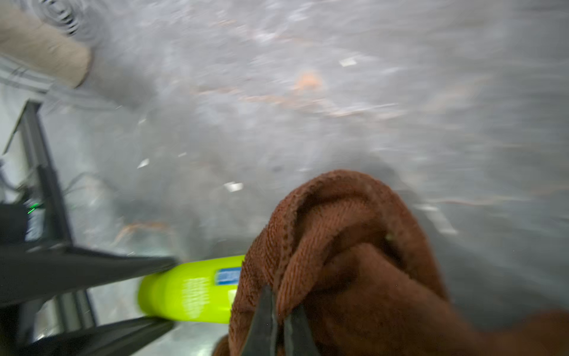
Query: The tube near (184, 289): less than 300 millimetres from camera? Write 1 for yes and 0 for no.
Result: 1
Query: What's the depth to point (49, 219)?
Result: about 257 millimetres
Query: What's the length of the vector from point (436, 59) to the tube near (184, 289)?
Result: about 174 millimetres
